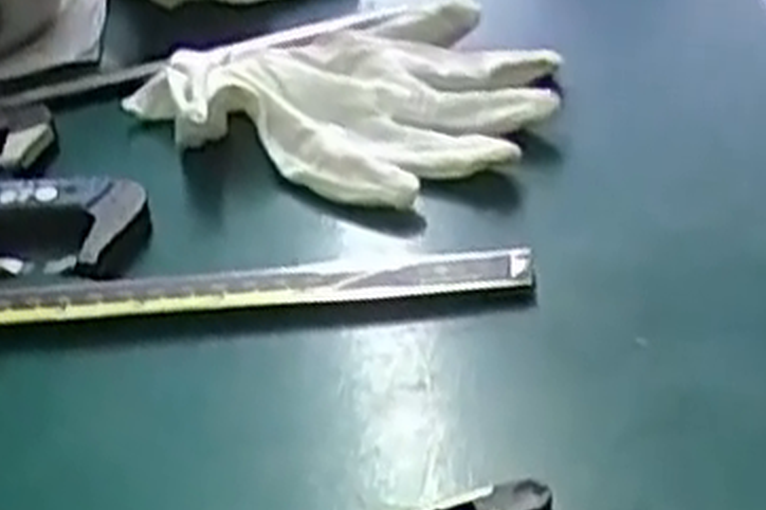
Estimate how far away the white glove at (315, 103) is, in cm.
49.0
